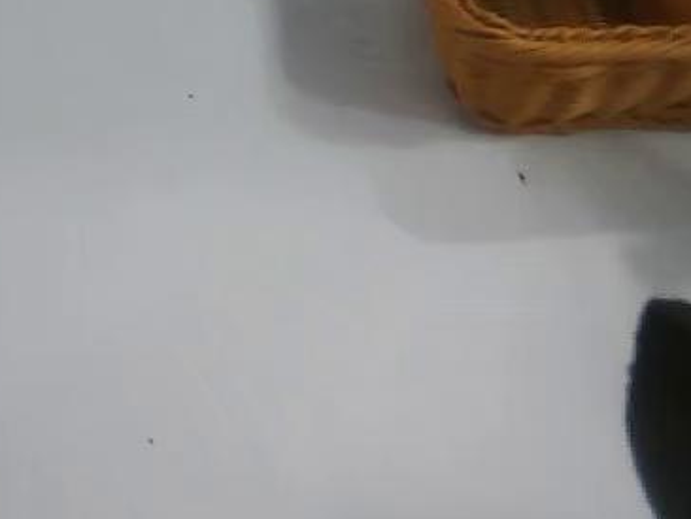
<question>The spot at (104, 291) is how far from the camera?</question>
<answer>~413 millimeters</answer>
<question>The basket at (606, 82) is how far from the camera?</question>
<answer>~425 millimeters</answer>
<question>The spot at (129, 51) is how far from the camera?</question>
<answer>~490 millimeters</answer>
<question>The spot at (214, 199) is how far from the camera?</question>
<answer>~445 millimeters</answer>
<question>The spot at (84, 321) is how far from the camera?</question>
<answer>~405 millimeters</answer>
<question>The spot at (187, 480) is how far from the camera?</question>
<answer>~373 millimeters</answer>
